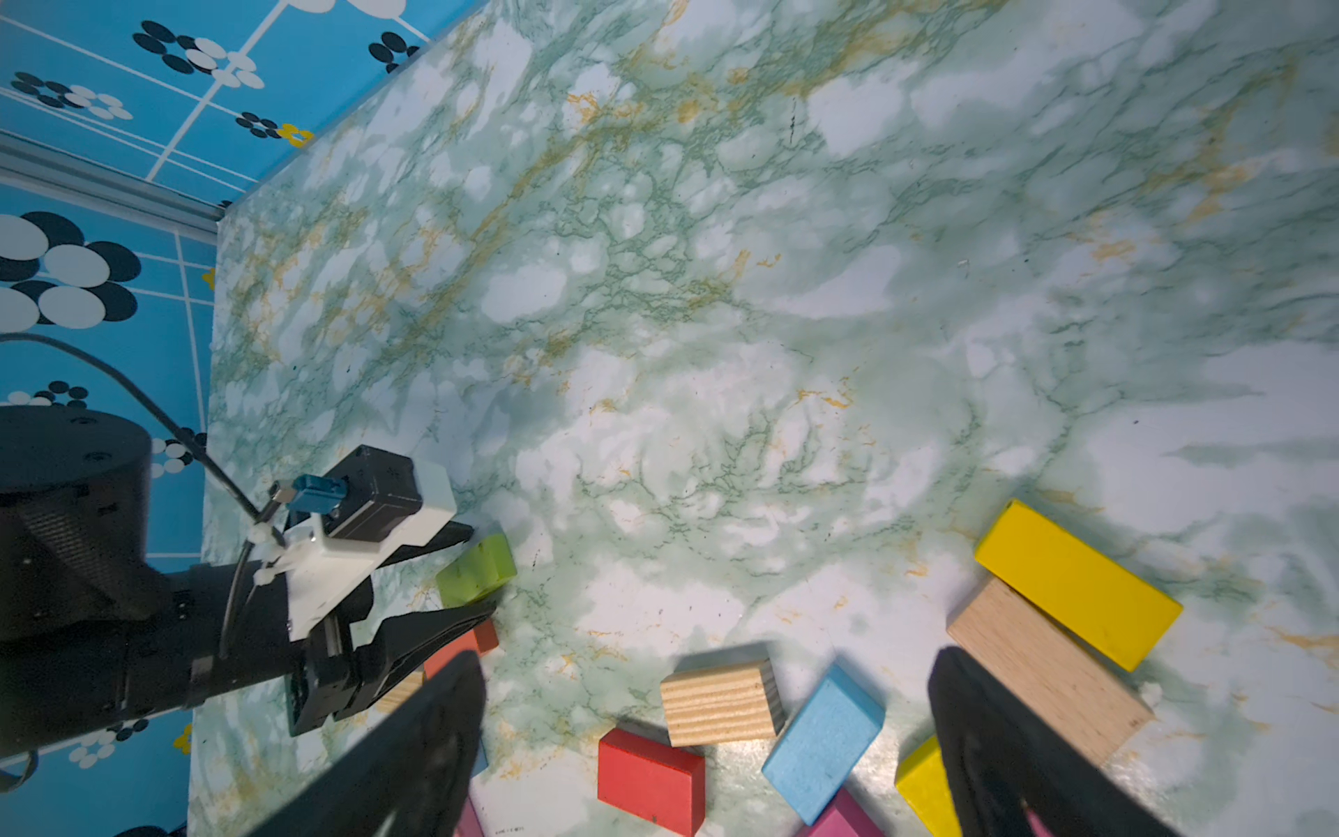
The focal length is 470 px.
the light blue block seen at (834, 727) overall length	0.058 metres
deeper object, the red block seen at (653, 777) vs the light blue block seen at (834, 727)	the red block
line length the red block seen at (653, 777) to the green block seen at (481, 570)	0.157 metres
